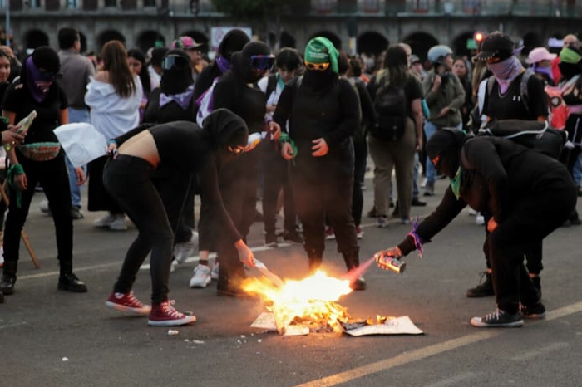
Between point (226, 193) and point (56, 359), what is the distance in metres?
2.50

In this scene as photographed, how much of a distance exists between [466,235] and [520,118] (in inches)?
124

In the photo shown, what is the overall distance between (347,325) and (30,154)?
124 inches

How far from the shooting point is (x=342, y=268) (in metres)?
9.50

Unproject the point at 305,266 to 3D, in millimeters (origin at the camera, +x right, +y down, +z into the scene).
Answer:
(138, 690, 9693)

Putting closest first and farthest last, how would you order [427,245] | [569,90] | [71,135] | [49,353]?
[49,353] < [71,135] < [427,245] < [569,90]

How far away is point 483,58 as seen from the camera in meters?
8.31

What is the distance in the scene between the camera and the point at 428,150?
6.91 meters

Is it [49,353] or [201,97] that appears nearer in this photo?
[49,353]

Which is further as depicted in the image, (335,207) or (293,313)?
(335,207)

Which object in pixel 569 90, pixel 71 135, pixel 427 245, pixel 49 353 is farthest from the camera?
pixel 569 90

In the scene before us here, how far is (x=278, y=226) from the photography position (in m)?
12.3

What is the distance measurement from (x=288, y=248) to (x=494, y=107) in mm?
2992

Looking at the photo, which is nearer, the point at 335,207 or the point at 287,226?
the point at 335,207

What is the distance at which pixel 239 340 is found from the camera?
22.7 feet

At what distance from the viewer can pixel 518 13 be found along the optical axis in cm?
6855

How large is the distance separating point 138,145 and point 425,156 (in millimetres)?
9251

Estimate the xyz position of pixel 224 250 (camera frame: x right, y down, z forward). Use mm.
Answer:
(-536, 462, 8282)

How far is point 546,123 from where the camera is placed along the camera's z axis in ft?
25.1

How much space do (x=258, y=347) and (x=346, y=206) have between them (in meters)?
2.18

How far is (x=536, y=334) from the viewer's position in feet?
23.2

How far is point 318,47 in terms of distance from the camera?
830cm

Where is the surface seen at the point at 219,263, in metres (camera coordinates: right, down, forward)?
(-0.58, 0.58, 8.36)
